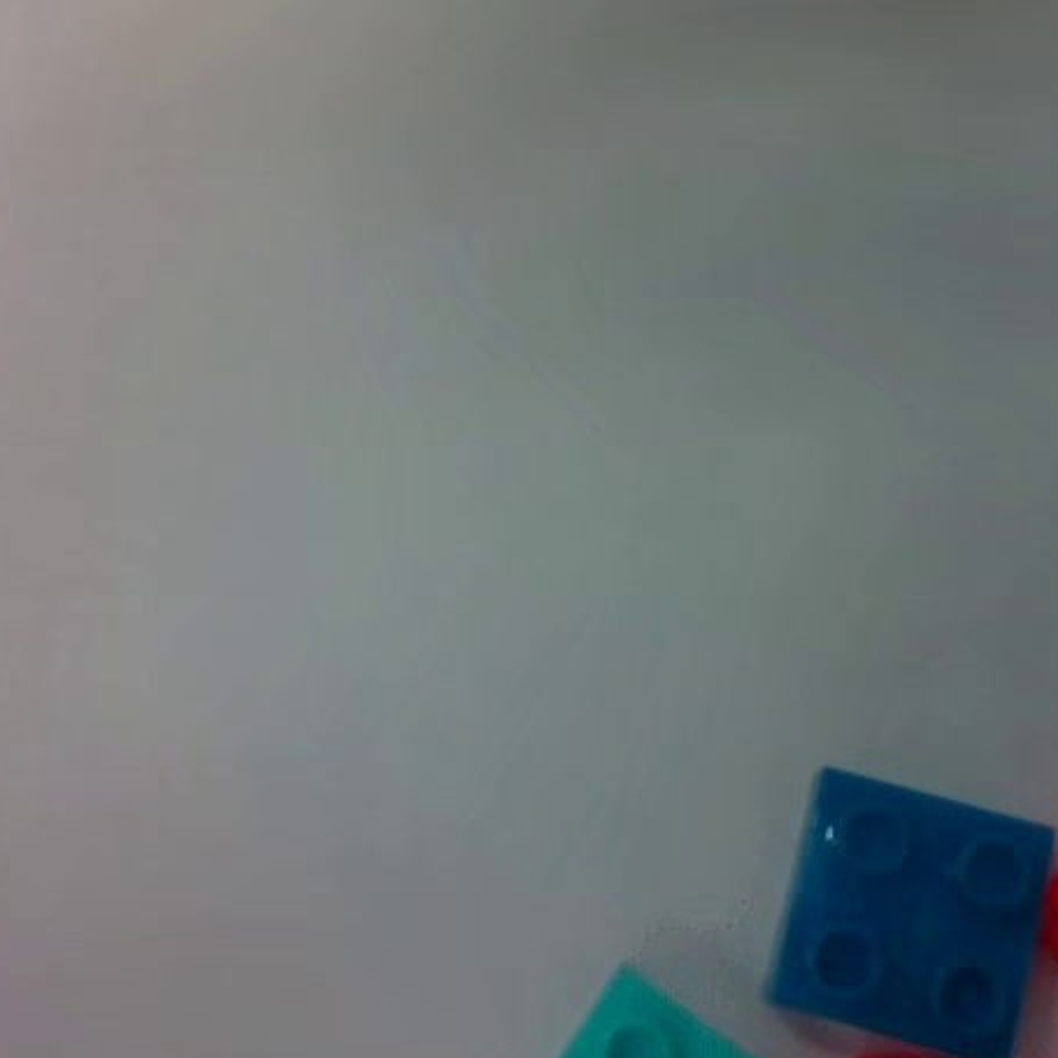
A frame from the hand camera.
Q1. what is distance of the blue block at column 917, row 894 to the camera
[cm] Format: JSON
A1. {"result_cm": 18.0}

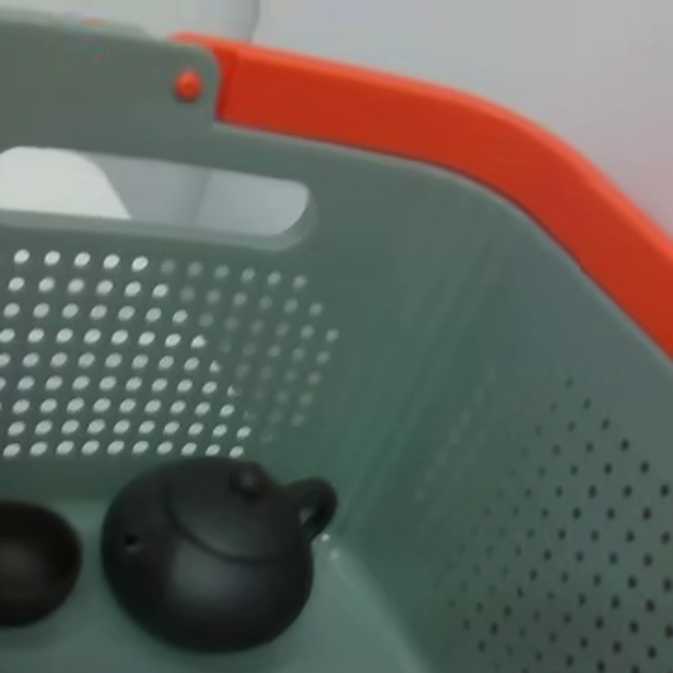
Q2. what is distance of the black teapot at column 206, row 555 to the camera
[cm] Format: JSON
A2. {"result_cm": 39.5}

